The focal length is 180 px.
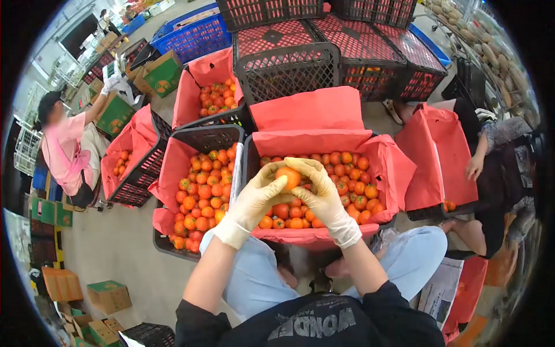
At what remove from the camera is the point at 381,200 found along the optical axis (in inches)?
21.24

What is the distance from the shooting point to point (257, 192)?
29.4 centimetres

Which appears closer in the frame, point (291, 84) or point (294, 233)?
point (294, 233)

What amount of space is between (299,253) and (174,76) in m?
1.416

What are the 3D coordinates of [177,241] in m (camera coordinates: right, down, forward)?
(-0.380, 0.242, 0.590)

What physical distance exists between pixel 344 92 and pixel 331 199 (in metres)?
0.464

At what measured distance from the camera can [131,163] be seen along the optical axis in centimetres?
82.9

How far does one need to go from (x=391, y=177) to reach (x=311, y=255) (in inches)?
17.44

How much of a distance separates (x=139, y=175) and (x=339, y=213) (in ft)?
2.939

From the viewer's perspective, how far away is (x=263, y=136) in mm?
591

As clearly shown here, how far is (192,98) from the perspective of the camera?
31.20 inches

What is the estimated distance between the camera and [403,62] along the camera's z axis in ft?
1.508

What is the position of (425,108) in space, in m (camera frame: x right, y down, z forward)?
(0.664, -0.313, 0.530)

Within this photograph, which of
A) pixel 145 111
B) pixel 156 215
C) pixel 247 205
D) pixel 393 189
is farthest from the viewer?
pixel 145 111

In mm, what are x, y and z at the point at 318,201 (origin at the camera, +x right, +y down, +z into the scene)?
(77, 40, 308)

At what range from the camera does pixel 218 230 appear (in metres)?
0.294

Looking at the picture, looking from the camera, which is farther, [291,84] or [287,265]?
[287,265]

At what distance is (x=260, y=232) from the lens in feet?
1.645

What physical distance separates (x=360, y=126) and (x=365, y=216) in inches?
13.07

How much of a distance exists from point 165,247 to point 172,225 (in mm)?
102

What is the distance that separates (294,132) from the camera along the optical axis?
0.591 m

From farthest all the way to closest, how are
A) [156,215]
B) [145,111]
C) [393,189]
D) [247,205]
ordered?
[145,111] → [156,215] → [393,189] → [247,205]
